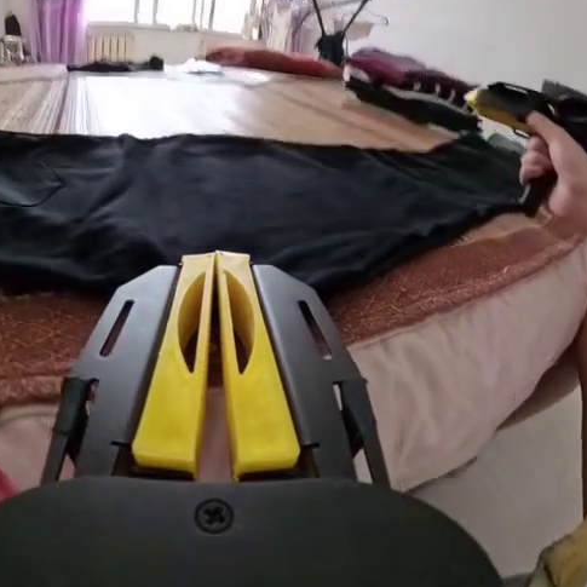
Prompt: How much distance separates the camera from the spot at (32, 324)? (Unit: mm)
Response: 191mm

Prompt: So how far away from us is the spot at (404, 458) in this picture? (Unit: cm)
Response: 31.2cm

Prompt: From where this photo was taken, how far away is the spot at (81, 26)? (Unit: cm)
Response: 336.3cm

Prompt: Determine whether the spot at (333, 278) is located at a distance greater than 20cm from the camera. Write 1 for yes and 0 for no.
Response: 1

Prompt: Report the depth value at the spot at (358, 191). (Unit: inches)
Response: 21.0in

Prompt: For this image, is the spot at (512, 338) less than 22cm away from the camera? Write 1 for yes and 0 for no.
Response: 0

